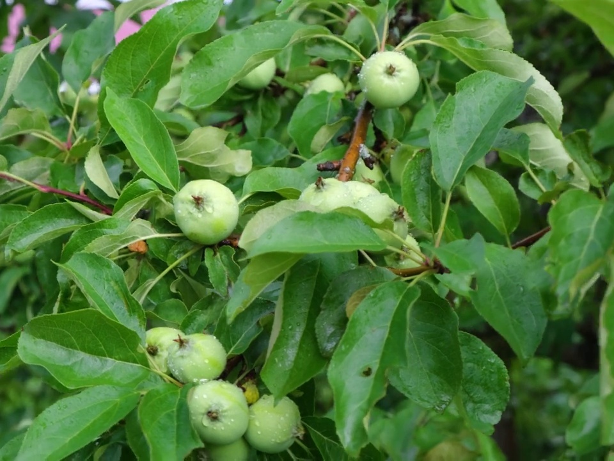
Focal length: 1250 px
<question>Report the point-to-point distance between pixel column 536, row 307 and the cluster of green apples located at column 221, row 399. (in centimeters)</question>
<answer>15.2 centimetres</answer>
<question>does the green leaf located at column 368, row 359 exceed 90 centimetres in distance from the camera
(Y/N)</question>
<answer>N</answer>
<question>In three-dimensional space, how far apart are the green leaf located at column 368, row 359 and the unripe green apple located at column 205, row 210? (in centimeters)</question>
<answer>12.0 centimetres</answer>
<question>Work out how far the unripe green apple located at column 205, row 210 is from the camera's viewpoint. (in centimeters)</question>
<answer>62.2 centimetres</answer>
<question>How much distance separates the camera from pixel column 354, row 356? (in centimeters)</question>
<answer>55.4 centimetres</answer>
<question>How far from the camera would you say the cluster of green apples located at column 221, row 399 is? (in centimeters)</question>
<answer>57.8 centimetres</answer>
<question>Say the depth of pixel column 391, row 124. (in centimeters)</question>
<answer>73.3 centimetres</answer>
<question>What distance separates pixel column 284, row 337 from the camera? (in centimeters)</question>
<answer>58.9 centimetres</answer>
